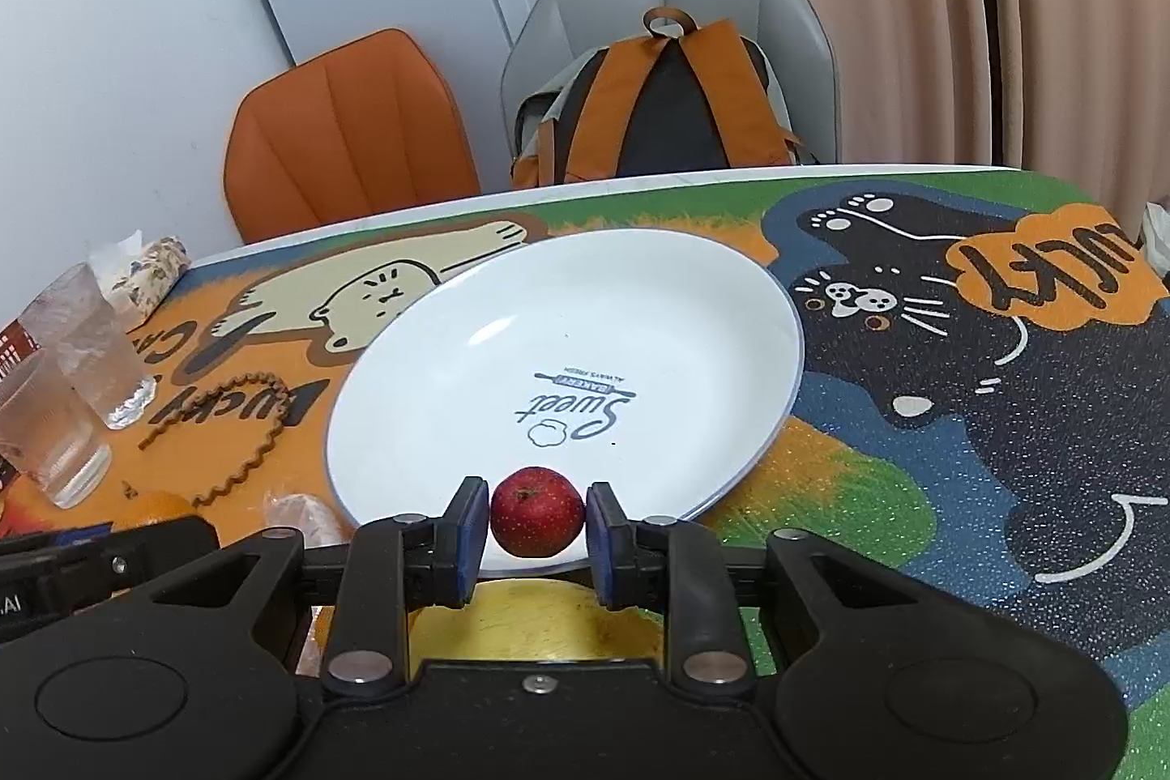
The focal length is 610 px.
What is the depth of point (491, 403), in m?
0.288
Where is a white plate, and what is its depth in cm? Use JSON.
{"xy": [632, 359], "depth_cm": 28.3}
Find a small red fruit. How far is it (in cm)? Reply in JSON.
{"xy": [537, 509], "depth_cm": 12.7}
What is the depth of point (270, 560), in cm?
8.0
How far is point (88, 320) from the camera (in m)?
0.367
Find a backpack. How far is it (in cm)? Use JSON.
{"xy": [654, 103], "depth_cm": 65.5}
